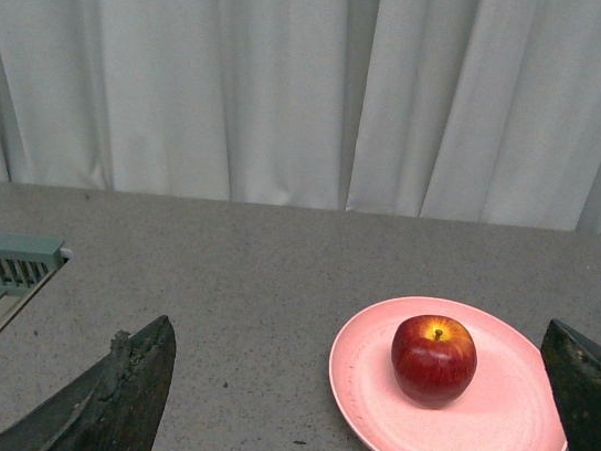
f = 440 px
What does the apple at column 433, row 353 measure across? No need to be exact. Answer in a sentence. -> Width-wise, the apple at column 433, row 353 comes in at 0.07 m.
